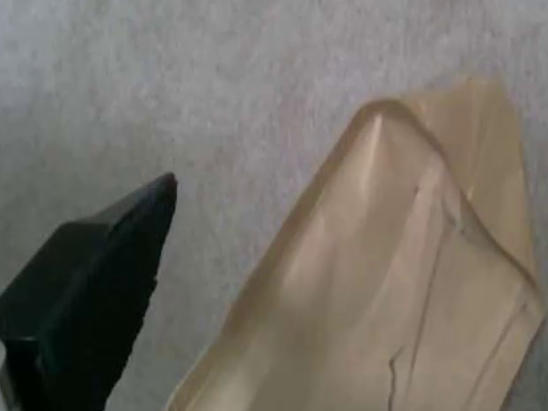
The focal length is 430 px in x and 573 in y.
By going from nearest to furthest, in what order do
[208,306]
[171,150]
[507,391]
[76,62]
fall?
[507,391] → [208,306] → [171,150] → [76,62]

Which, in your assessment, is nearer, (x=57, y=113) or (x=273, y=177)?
(x=273, y=177)

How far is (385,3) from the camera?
23.6cm

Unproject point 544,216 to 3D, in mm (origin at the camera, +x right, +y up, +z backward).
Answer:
(120, -4, -179)

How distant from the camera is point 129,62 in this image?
27.1cm

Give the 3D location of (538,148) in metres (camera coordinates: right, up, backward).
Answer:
(0.124, 0.020, -0.189)

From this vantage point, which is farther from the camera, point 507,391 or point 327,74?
point 327,74

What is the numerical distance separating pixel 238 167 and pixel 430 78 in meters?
0.106

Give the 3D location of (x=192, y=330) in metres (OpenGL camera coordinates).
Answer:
(-0.037, -0.044, -0.209)

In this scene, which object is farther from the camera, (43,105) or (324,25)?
(43,105)

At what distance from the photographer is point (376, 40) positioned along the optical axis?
0.230 meters

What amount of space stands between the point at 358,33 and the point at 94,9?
17.6cm

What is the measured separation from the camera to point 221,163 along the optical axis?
23.2 cm

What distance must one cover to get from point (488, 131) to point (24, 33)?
29.5cm

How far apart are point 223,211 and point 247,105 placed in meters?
0.048

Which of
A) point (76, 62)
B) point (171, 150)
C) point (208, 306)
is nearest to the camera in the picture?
point (208, 306)

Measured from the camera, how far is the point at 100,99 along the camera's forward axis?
0.268m

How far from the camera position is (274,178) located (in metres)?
0.221

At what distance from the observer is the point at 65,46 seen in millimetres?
290

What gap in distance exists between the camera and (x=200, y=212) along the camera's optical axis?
0.227 m

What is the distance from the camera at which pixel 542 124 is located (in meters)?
0.192

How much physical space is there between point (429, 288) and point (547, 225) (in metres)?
0.061
